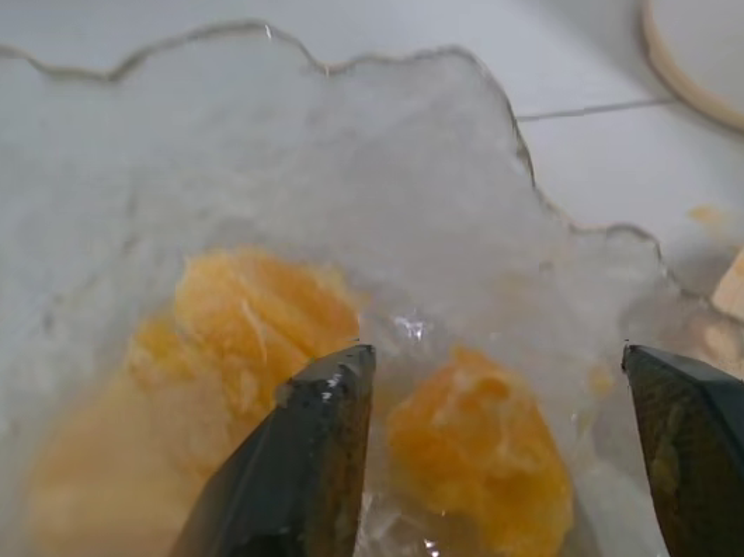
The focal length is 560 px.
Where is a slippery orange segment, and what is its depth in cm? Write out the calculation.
Position in the image: (472, 445)
Opposite edges: (418, 388), (564, 534)
Size in the image = sqrt((564 - 418)^2 + (534 - 388)^2) = 206 px
True size: about 4.5 cm
Depth = focal length * true size / size in the image = 560 * 4.5 / 206 = 12.2 cm
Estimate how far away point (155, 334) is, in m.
0.111
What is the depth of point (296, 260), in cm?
13.2
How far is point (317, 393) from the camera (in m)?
0.079
